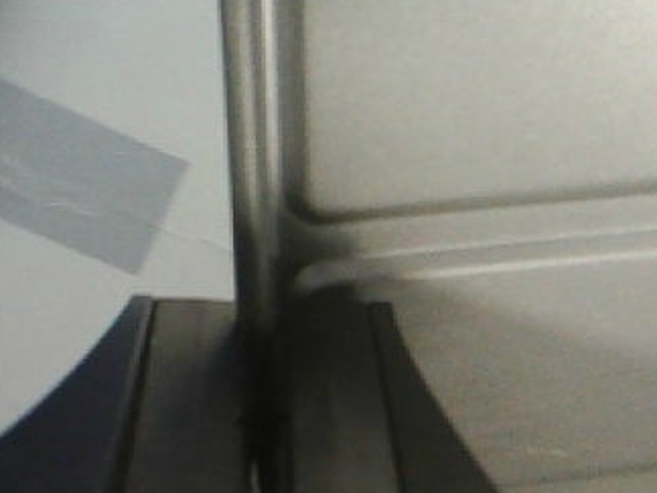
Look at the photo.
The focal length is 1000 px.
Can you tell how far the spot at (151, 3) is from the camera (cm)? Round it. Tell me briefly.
The spot at (151, 3) lies at roughly 112 cm from the camera.
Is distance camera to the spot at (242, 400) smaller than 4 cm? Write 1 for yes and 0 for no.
0
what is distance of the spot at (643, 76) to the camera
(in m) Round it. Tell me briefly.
The spot at (643, 76) lies at roughly 0.12 m from the camera.
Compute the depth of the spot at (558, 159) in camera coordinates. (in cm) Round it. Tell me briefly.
The camera is separated from the spot at (558, 159) by 12 cm.
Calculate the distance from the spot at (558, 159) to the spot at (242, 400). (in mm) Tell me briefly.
The distance separating the spot at (558, 159) and the spot at (242, 400) is roughly 50 mm.
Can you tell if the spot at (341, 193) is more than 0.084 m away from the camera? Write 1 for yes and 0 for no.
1
